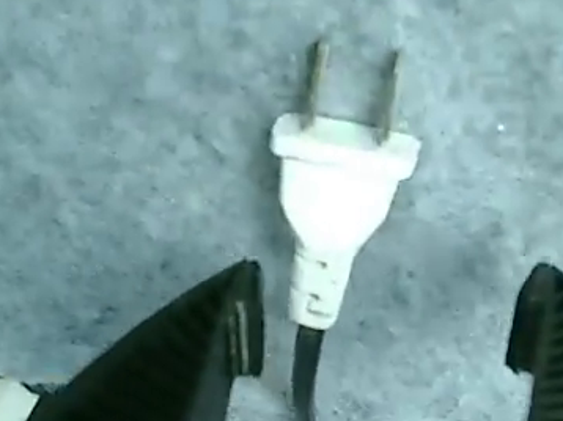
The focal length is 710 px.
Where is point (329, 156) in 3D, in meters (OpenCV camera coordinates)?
(0.008, -0.009, 0.114)

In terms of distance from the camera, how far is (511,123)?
0.113 meters

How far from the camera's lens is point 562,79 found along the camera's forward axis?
0.106m

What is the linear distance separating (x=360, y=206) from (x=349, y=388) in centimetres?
6.4

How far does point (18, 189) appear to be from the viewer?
0.487ft

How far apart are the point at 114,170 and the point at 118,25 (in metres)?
0.032

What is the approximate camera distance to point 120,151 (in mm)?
136

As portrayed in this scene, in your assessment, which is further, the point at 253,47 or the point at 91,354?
the point at 91,354

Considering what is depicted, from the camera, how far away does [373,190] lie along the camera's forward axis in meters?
0.117

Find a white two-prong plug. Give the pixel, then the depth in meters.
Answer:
(345, 173), 0.115 meters

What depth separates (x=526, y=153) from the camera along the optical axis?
0.116 m

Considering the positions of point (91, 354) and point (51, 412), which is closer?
point (51, 412)

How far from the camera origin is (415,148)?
0.118m

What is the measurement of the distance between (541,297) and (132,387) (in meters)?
0.062

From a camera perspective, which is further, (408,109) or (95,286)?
(95,286)

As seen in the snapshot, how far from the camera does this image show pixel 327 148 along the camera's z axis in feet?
0.374

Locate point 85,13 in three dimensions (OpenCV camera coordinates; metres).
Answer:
(-0.033, -0.033, 0.118)

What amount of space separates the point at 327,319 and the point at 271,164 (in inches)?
1.28
